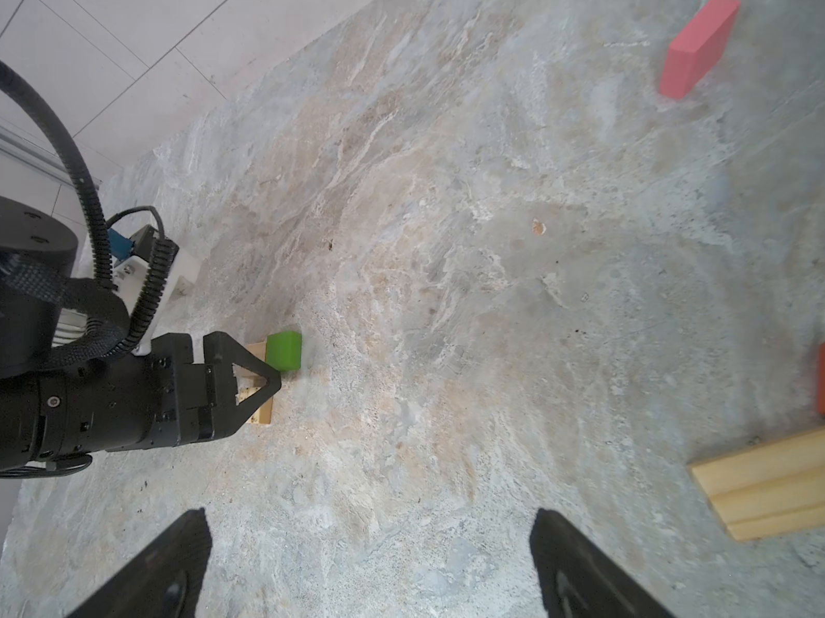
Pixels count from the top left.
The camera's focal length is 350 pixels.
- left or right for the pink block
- right
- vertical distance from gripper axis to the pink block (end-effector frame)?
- up by 131 mm
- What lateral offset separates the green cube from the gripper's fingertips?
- left by 71 mm
